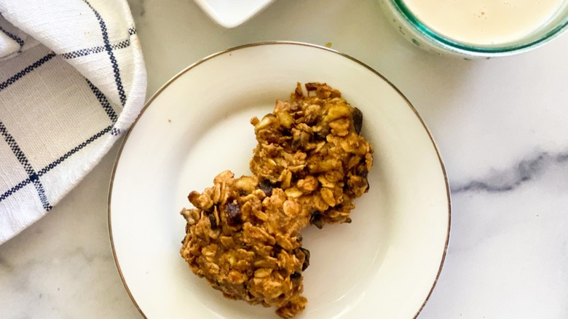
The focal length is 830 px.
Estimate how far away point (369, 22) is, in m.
0.435
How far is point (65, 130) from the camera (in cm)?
43.2
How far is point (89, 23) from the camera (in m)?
0.421
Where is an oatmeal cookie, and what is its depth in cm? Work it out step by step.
Position in the image: (314, 151)
Opposite edges: (290, 95), (344, 221)
Size in the image = √((344 − 290)² + (221 − 95)²) = 137 px
Actual size ≈ 6.7 cm
Distance = focal length × actual size ÷ size in the image = 830 × 6.7 ÷ 137 = 40.6 cm
